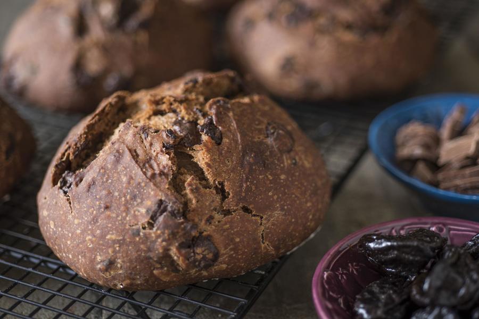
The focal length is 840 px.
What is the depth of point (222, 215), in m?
0.379
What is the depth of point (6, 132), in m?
0.454
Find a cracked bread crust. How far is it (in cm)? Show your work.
Pixel: (182, 185)
Endpoints: (39, 212), (322, 161)
Size in the image = sqrt((322 - 39)^2 + (212 - 161)^2) = 288 px
Physical size: about 13.3 cm
Depth = focal length * physical size / size in the image = 840 * 13.3 / 288 = 38.8 cm
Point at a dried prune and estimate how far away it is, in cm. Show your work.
Pixel: (402, 251)
Endpoints: (360, 251), (441, 249)
Size in the image = sqrt((441 - 360)^2 + (251 - 249)^2) = 81 px
Physical size: about 3.5 cm
Depth = focal length * physical size / size in the image = 840 * 3.5 / 81 = 36.3 cm
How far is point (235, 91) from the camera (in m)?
0.439
